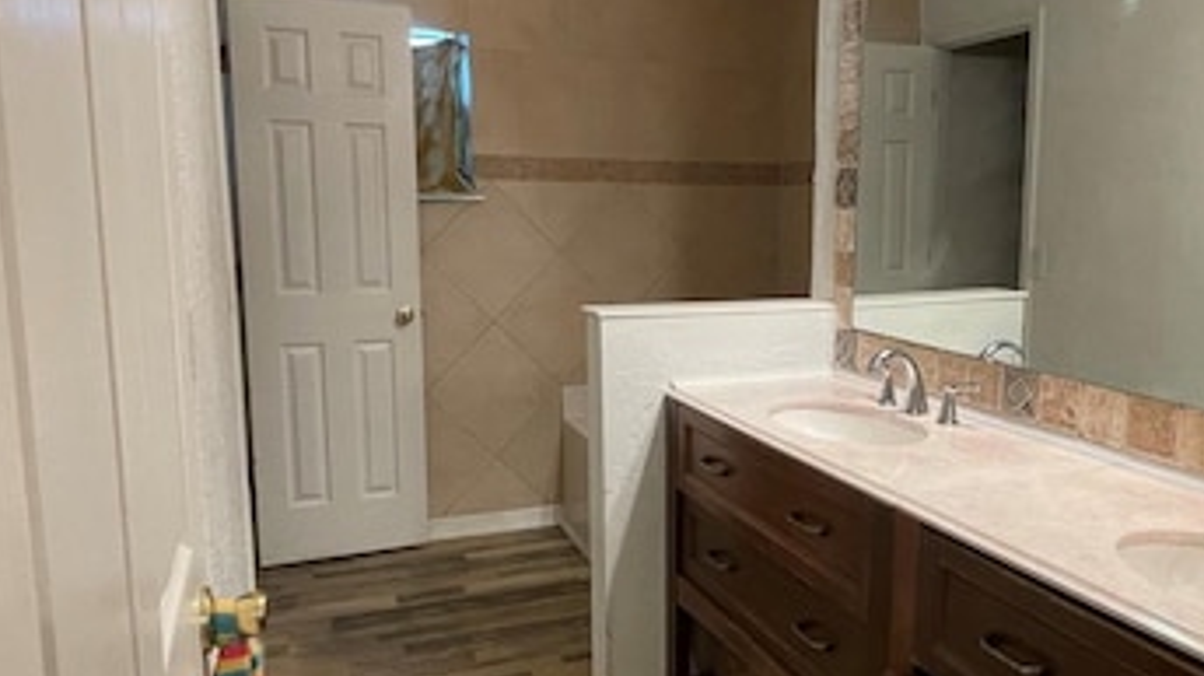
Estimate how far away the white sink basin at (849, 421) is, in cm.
193.7
